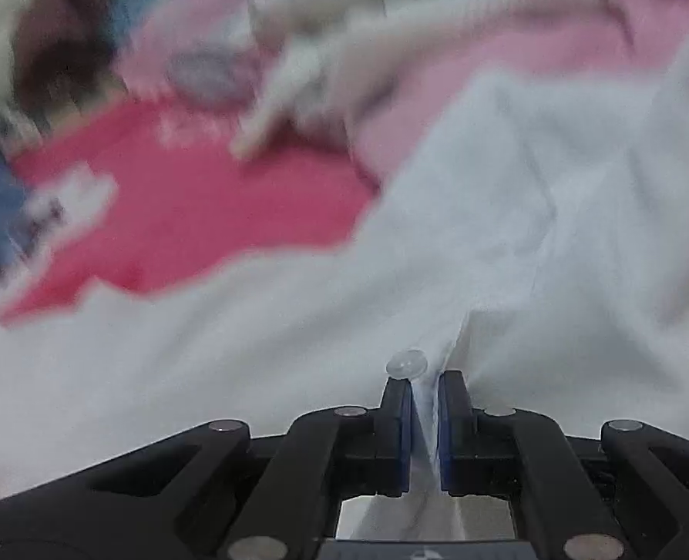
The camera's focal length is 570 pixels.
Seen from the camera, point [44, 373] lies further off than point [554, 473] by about 222 millimeters.
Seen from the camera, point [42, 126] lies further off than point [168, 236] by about 408 millimeters.
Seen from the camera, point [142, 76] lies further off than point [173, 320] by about 474 millimeters.
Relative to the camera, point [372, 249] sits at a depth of 222 millimeters.
